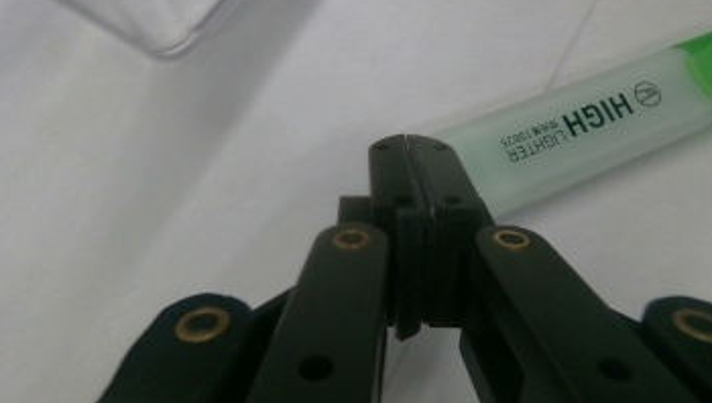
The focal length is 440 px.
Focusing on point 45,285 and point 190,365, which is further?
point 45,285

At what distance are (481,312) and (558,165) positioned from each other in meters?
0.053

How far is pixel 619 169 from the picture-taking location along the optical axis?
0.397ft

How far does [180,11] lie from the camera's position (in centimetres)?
13.4

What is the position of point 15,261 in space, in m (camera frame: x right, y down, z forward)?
(-0.085, 0.015, 0.113)

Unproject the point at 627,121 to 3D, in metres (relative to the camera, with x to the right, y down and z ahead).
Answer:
(0.073, -0.022, 0.116)

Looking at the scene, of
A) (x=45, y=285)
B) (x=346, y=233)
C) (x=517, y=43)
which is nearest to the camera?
(x=346, y=233)

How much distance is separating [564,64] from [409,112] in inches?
1.96

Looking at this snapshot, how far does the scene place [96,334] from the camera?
0.108m

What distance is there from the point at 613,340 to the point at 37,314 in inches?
4.88

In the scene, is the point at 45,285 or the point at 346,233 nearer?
the point at 346,233

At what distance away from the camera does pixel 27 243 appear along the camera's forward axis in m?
0.115

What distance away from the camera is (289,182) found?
0.120 metres

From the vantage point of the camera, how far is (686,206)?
0.385ft

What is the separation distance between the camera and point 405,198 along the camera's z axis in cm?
9.0

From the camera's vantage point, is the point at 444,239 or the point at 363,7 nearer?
the point at 444,239

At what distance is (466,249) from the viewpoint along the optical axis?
0.084 m

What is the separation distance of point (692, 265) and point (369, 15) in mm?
115

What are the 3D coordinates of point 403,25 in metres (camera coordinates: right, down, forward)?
(0.015, -0.053, 0.134)

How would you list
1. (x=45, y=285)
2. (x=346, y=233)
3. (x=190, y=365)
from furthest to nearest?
(x=45, y=285) → (x=346, y=233) → (x=190, y=365)

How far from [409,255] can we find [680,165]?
0.092 m

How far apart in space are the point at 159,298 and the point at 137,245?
0.015 m

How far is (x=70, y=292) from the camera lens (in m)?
0.111
